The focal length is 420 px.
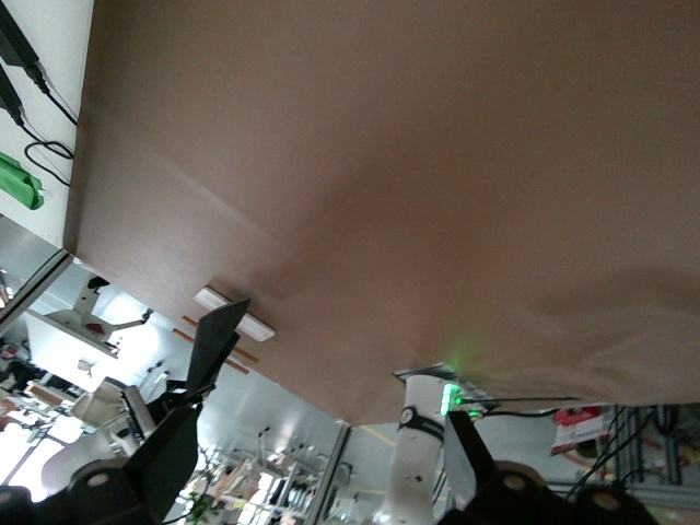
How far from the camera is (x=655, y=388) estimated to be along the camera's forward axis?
82.1 centimetres

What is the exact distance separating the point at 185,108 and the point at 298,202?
0.237 m

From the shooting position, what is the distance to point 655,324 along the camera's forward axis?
0.688 metres

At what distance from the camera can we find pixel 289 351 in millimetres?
1301

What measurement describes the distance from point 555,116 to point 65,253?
54.85 inches

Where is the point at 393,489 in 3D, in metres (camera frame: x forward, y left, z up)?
(0.888, -0.085, -0.476)

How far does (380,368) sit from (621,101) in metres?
0.878

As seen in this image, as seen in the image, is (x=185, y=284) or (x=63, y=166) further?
(x=185, y=284)

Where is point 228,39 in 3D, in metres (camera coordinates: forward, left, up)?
(0.561, 0.167, 0.300)

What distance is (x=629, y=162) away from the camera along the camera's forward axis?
0.504m

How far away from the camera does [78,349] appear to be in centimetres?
237.3

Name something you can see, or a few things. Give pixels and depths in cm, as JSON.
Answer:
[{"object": "rack", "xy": [259, 329], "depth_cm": 121.4}, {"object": "towel", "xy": [20, 184], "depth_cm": 105.4}]

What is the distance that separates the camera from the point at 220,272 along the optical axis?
1.064 metres

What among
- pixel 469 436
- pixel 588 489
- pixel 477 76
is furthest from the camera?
pixel 477 76

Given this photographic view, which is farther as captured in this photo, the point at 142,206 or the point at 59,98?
the point at 142,206

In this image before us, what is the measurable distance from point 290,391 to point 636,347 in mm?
1165

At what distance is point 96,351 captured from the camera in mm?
2325

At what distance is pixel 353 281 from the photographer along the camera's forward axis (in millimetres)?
891
